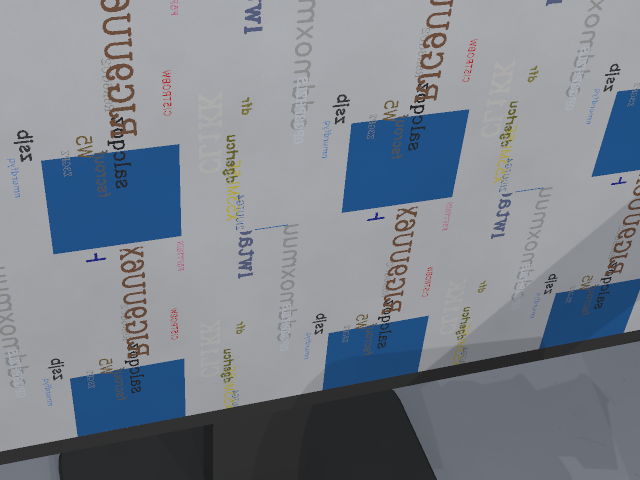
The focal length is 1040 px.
**Question:** Could you tell me how far apart the spot at pixel 382,304 and the spot at pixel 402,166 really are?
**Answer:** Approximately 86 millimetres.

**Question:** Say the depth of the spot at pixel 200,67.
**Answer:** Approximately 396 millimetres.

**Question:** Can you tell me whether the spot at pixel 184,398 or the spot at pixel 423,393 is closer to the camera?
**Answer:** the spot at pixel 184,398

